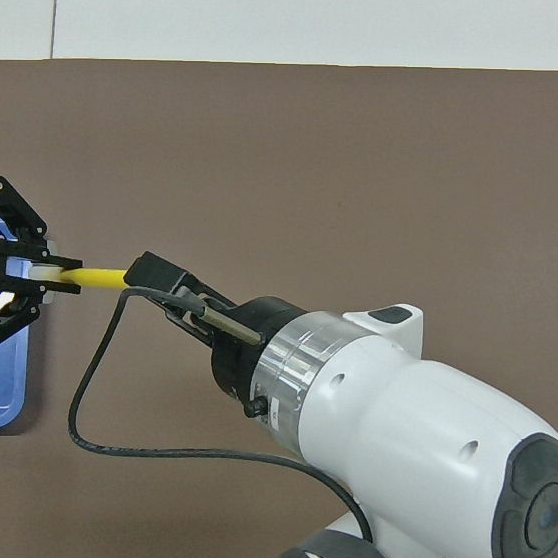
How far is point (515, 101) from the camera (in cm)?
93.2
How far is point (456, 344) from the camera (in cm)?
88.5
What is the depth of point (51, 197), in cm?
89.6
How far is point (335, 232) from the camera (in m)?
0.90
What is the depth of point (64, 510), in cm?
84.6
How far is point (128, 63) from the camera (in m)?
0.93
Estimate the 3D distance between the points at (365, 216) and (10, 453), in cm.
53.9
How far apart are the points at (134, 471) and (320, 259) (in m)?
0.36
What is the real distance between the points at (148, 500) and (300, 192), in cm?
44.0
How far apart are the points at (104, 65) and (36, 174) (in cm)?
17.6
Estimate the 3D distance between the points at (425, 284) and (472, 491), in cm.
60.3
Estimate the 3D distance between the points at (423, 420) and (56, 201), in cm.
73.1
